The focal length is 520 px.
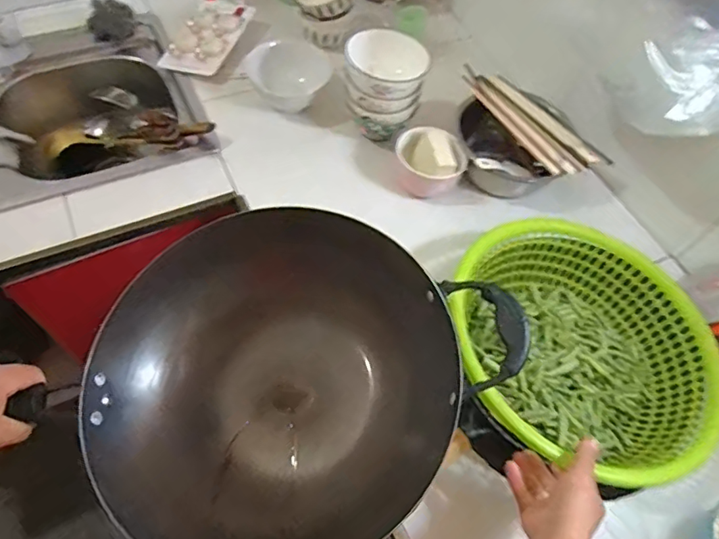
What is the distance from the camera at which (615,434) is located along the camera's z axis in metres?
0.660

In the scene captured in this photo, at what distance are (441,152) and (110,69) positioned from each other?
66.3 centimetres

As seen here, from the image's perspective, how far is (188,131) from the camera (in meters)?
0.833

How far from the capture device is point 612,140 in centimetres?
87.5

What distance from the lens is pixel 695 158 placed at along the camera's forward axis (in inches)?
31.37

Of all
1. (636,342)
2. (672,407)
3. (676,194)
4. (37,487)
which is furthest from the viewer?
(37,487)

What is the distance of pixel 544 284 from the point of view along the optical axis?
791mm

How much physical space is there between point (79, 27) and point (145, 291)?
71.3 cm

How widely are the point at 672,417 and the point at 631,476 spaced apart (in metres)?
0.162

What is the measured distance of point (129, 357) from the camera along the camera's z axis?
520mm

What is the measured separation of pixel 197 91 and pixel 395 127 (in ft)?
1.237

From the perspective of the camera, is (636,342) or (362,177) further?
(362,177)

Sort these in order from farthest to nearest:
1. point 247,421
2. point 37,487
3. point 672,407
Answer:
1. point 37,487
2. point 672,407
3. point 247,421

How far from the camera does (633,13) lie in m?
0.581

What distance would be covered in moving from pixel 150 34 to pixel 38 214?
1.445ft

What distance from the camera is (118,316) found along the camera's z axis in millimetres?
519

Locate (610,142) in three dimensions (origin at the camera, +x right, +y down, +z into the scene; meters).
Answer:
(0.421, -0.213, 0.876)

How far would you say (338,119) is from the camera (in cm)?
90.2

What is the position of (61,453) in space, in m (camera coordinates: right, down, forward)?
(-0.753, 0.464, 1.293)

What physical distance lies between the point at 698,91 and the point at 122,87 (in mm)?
952

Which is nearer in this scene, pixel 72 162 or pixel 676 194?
pixel 676 194

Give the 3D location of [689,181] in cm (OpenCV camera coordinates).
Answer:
(50.9, -13.5, 80.8)
